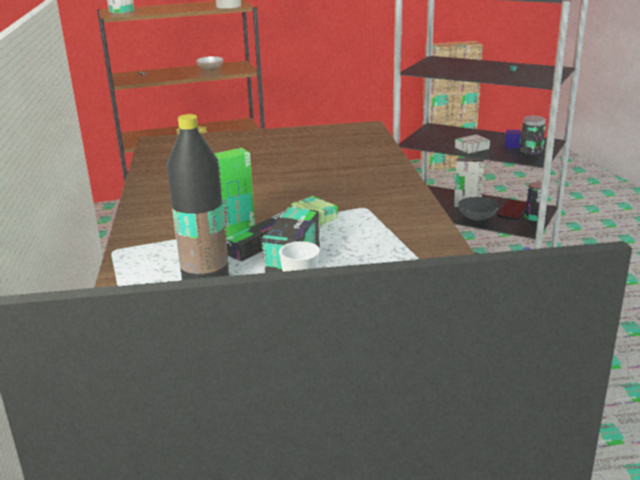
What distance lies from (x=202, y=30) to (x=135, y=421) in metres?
3.241

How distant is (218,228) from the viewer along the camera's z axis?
4.185 ft

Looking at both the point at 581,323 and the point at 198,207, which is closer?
the point at 581,323

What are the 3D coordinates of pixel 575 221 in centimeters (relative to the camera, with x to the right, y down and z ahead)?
(126.9, -9.2, 364.2)

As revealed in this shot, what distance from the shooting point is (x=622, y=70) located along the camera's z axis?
400.0 centimetres

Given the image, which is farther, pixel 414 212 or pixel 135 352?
pixel 414 212

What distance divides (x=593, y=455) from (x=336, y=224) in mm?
725

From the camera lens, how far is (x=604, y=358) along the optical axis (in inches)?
36.62

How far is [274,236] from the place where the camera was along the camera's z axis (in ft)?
4.349

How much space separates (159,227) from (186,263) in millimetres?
305

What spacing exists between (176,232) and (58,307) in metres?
0.490

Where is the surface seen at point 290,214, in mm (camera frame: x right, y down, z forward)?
(-57, -49, 1410)

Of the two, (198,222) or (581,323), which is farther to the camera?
(198,222)

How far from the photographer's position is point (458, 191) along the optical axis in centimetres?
259.0

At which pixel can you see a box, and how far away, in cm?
[288,233], 133.5 cm

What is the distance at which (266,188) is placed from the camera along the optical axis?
1749mm

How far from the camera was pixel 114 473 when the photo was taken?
2.980 ft

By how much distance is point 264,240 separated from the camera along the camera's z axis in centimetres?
132.5
